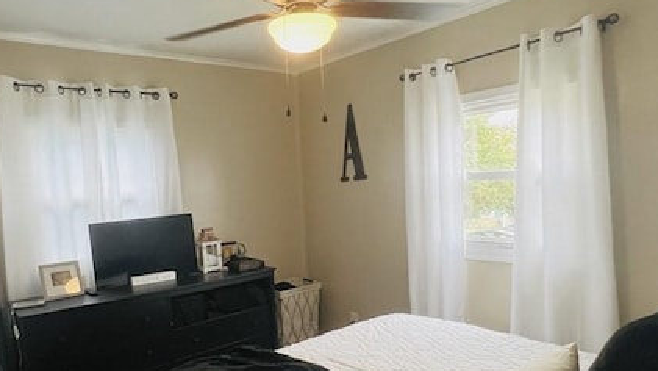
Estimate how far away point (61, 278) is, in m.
3.191
